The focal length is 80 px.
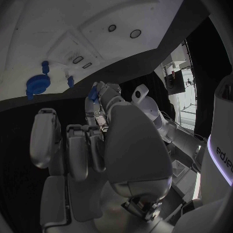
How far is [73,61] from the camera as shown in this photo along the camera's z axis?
0.419 feet

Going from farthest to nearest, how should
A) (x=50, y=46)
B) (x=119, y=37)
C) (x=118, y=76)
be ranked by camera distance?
(x=118, y=76) → (x=119, y=37) → (x=50, y=46)

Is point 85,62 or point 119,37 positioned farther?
point 85,62

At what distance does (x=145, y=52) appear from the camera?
0.686 ft

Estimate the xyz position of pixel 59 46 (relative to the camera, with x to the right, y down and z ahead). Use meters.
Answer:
(-0.081, -0.084, 0.076)

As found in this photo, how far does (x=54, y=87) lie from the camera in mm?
201

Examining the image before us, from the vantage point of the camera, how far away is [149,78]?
4.218 feet

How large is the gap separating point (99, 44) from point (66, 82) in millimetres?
170

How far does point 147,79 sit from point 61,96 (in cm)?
133.7

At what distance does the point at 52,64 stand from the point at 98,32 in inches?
4.00

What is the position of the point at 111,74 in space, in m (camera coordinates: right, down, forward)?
(-0.018, -0.152, 0.331)

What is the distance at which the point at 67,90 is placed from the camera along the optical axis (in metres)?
0.292

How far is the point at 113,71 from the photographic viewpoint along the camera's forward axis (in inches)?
12.08

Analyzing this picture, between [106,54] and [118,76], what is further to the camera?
[118,76]

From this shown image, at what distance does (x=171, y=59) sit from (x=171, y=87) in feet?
1.500

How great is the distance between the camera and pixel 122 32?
10.2 centimetres

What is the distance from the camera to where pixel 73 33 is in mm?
73
